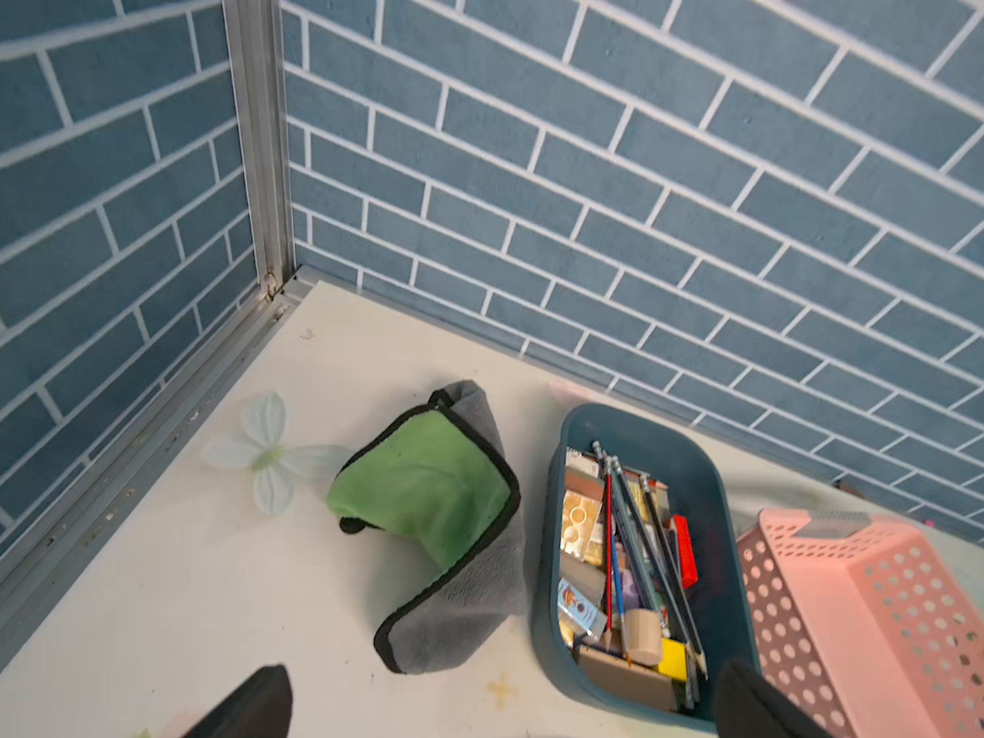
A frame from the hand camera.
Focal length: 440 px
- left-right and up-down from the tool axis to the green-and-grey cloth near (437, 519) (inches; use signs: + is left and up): [+2, -5]
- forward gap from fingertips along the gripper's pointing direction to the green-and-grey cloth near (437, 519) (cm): 21
